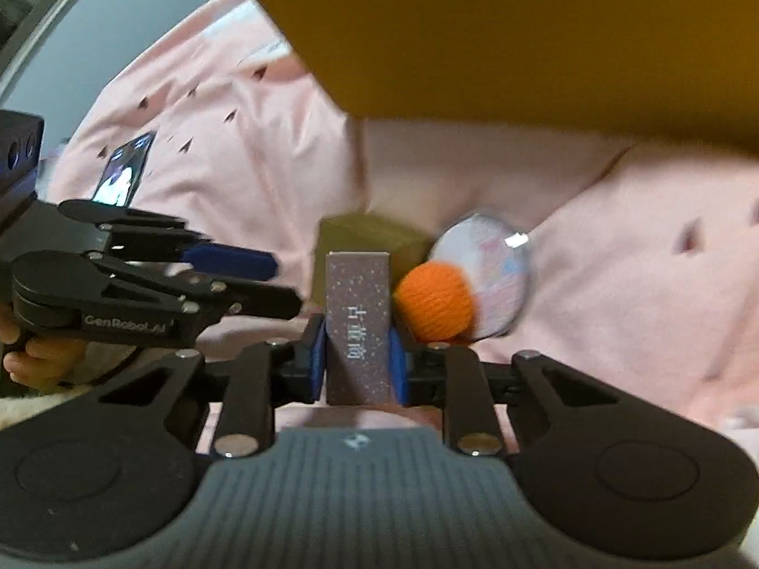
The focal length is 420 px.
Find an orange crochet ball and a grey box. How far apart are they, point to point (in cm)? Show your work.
Orange crochet ball: at (432, 298), depth ≈ 20.2 cm
Grey box: at (358, 278), depth ≈ 13.0 cm
Offset in the image plane ≈ 4.1 cm
Depth offset = 20.2 − 13.0 = 7.2 cm
Straight-line distance = √(offset in the image plane² + depth offset²) = √(4.1² + 7.2²) = 8.3 cm
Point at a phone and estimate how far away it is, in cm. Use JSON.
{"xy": [121, 175], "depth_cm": 33.7}
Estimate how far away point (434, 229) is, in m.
0.25
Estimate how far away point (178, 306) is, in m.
0.15
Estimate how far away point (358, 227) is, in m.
0.25
